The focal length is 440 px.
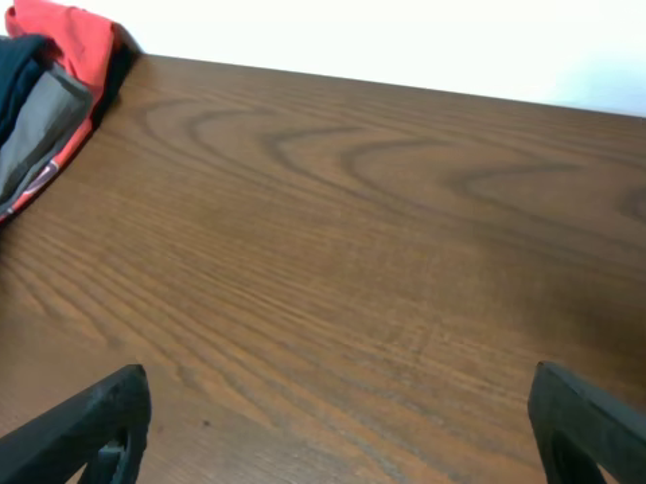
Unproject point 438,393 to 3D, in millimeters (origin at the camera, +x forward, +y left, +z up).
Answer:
(306, -82, -107)

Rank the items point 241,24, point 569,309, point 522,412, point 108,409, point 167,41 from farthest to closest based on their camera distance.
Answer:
point 167,41, point 241,24, point 569,309, point 522,412, point 108,409

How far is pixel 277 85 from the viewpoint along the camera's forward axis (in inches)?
19.92

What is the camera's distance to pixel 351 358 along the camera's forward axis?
0.33 meters

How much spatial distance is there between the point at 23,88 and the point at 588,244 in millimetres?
622

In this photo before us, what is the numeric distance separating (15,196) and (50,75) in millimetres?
154

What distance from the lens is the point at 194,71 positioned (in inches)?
22.00

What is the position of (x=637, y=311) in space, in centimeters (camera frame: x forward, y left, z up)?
(29.8, -22.1, -4.9)

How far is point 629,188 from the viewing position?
341 mm

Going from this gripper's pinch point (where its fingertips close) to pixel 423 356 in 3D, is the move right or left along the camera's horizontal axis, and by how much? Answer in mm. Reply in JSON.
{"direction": "right", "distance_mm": 72}

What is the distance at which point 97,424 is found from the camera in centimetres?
7.8

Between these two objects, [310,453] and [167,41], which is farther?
[167,41]

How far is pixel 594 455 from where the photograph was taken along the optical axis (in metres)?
0.07

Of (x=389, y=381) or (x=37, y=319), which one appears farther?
(x=37, y=319)

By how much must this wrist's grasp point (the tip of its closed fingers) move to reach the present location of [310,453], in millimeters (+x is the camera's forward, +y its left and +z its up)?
(214, 12, -116)

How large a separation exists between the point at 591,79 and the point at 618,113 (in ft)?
0.14

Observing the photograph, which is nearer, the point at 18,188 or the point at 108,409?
the point at 108,409

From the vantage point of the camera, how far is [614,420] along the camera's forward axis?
6.8 cm

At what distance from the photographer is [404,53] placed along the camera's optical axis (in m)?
0.42

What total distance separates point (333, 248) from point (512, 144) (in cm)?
18.7

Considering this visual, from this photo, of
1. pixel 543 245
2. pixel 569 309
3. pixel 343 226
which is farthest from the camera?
pixel 343 226

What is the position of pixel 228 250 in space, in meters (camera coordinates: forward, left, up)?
(0.412, 0.088, -0.008)

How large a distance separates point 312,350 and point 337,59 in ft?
1.01

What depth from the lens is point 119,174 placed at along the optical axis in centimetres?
50.1

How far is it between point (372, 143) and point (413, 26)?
0.11m

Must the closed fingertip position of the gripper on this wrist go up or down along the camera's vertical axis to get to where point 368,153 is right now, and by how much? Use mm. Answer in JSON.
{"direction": "up", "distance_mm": 120}

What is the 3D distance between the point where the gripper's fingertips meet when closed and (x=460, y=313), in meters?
0.26
